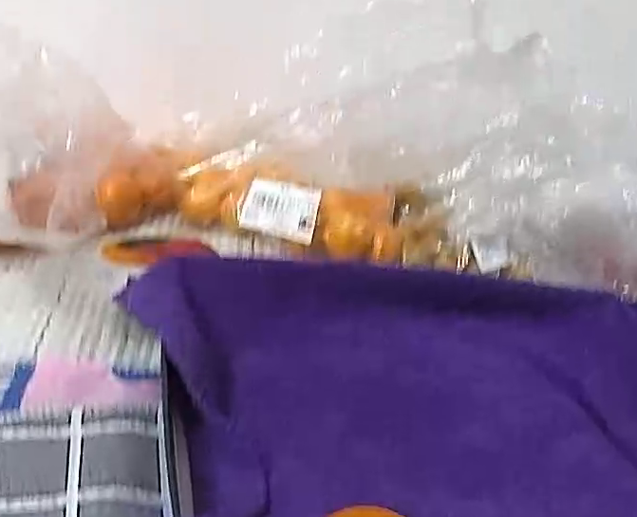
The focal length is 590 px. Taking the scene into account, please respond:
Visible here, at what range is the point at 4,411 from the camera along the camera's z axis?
24.3cm

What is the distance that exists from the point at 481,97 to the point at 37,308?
1.175 ft

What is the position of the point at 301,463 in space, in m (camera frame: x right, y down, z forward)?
(-0.008, 0.090, 0.248)

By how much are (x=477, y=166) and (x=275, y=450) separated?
0.935 feet

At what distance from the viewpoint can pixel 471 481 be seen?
25.7 cm

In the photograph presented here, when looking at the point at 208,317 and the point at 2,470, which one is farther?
the point at 208,317

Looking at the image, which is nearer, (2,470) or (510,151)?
(2,470)

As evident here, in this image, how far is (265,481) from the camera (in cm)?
23.2

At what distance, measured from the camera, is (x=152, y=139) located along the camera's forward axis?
0.46 m

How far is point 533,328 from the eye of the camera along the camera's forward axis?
0.39 m

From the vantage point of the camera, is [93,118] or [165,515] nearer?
[165,515]

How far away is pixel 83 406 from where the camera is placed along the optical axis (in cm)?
25.6

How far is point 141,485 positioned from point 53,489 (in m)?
0.04

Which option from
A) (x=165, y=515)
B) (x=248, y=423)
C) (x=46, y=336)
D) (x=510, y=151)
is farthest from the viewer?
(x=510, y=151)

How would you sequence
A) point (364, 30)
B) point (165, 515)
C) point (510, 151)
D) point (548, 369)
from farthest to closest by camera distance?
point (510, 151) → point (364, 30) → point (548, 369) → point (165, 515)

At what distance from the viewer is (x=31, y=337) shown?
0.966 feet

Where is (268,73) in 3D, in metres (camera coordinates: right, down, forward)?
(-0.042, -0.153, 0.459)

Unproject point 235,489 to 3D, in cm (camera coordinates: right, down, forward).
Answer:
(-3.5, 9.3, 22.4)

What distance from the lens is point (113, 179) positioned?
40.6cm

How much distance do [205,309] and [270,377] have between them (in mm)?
52

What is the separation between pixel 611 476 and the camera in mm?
276

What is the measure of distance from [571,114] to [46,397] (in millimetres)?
387

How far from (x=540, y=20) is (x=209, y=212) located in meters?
0.33
